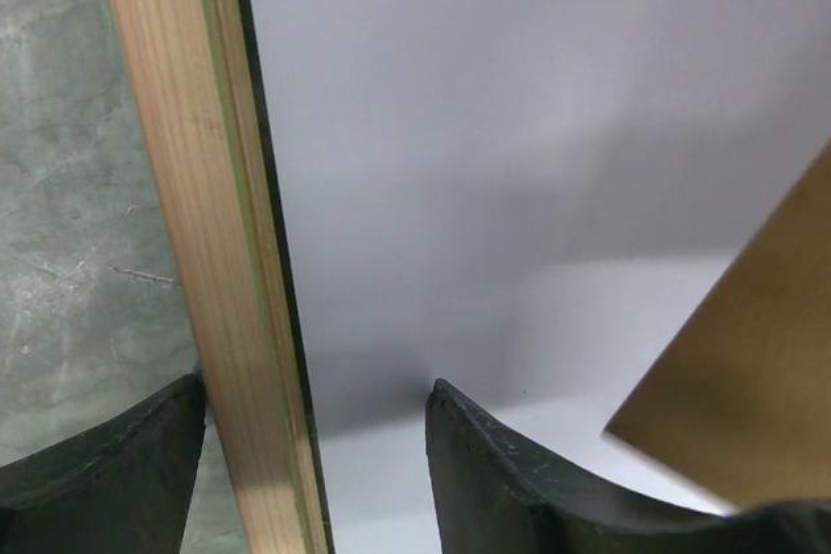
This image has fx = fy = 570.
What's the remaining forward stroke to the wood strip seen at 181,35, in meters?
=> Around 0.023 m.
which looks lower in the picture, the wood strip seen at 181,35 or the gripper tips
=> The gripper tips.
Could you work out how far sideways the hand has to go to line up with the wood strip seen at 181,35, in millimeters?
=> 22 mm left.
